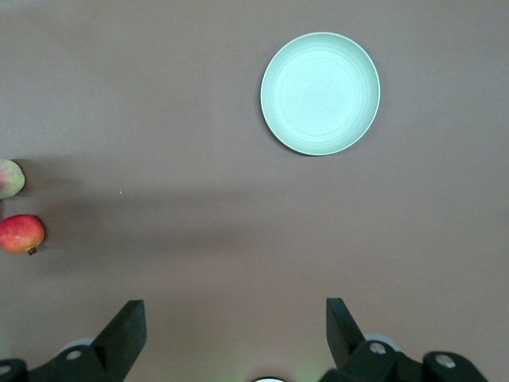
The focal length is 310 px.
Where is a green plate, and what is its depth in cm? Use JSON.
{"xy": [320, 83], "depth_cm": 59.2}
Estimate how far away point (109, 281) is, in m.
0.682
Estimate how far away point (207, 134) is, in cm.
62.0
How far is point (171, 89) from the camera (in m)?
0.608
